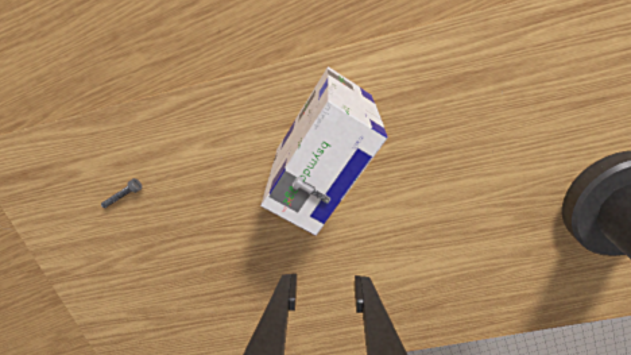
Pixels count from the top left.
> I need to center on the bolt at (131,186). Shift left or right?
To line up with the bolt at (131,186), the gripper must shift left.
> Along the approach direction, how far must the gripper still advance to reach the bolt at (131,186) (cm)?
Projected onto the approach axis, the distance from the fingertips to the bolt at (131,186) comes to 17.5 centimetres.
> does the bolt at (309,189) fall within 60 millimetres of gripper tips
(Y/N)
N
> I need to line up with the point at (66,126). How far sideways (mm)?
Lining my fingers up with the point at (66,126) takes a sideways move of 208 millimetres to the left.
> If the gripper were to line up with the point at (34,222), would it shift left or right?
Measured against the claw, the point at (34,222) lies left.
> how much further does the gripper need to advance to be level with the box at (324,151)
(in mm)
Moving straight along its axis, the tool tip reaches the level of the box at (324,151) after 86 millimetres.
